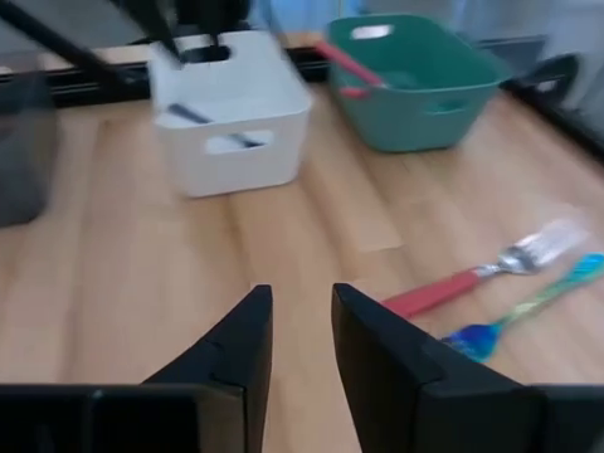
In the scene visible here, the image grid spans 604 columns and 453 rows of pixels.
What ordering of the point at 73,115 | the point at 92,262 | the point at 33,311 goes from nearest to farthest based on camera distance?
the point at 33,311
the point at 92,262
the point at 73,115

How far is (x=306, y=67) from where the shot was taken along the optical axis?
0.565m

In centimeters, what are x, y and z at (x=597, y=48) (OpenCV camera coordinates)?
(128.6, -77.9, 189.1)

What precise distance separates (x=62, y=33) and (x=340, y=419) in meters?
0.495

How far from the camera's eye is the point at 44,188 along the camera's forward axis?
368 millimetres

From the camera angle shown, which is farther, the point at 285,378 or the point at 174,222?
the point at 174,222

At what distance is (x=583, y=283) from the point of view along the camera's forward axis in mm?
339

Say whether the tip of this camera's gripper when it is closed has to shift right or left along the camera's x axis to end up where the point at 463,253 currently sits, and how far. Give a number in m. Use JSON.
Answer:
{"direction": "right", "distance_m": 0.134}

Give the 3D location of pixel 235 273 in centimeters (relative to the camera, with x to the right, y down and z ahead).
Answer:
(-5.4, 3.8, 32.5)

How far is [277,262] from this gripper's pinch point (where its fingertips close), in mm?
228

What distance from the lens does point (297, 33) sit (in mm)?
689

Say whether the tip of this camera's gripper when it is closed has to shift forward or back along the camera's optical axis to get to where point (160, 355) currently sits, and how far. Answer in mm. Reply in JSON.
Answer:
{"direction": "forward", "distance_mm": 161}

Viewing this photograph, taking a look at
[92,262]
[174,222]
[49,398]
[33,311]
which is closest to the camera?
[49,398]

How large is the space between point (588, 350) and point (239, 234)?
271 mm

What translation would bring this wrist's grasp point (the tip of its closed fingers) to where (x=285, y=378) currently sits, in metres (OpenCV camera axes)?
(-0.013, 0.080, 0.157)

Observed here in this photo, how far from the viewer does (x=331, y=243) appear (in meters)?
0.355

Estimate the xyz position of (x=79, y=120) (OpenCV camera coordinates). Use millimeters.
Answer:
(-273, -130, 477)

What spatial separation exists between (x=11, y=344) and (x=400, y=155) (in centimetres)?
39.4

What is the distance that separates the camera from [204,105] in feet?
1.639

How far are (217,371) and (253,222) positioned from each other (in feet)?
1.014

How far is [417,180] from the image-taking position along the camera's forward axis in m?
0.423

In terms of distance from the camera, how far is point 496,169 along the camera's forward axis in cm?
44.4

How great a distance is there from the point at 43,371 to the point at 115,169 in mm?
223

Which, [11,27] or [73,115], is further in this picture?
[73,115]

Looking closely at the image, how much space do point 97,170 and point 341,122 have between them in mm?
283

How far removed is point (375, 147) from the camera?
0.452m
